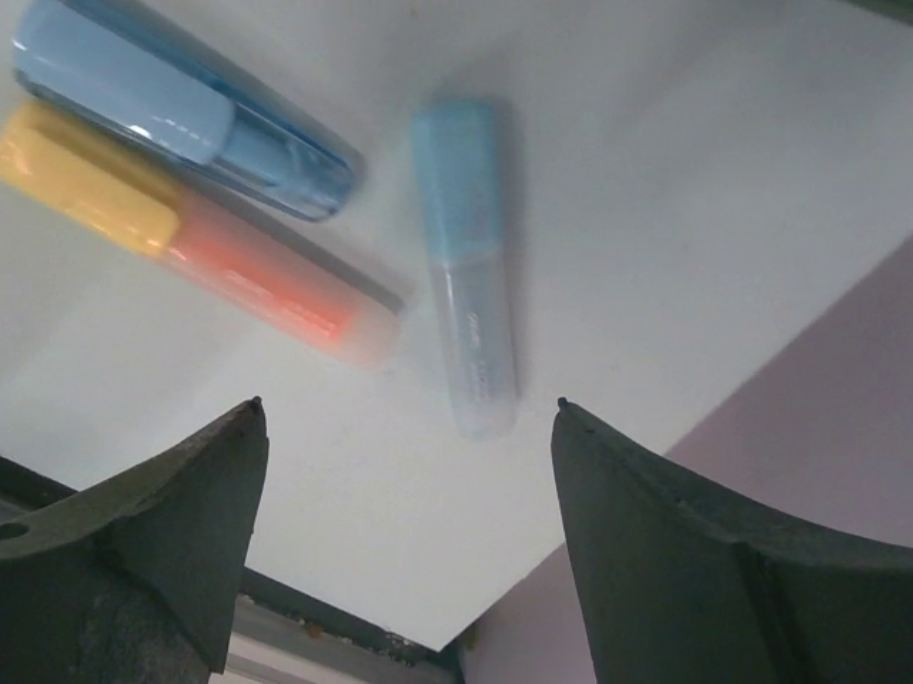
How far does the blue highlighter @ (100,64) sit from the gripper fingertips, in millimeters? 111mm
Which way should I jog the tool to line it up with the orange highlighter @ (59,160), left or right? Left
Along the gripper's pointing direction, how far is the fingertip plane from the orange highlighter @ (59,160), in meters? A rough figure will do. 0.05m
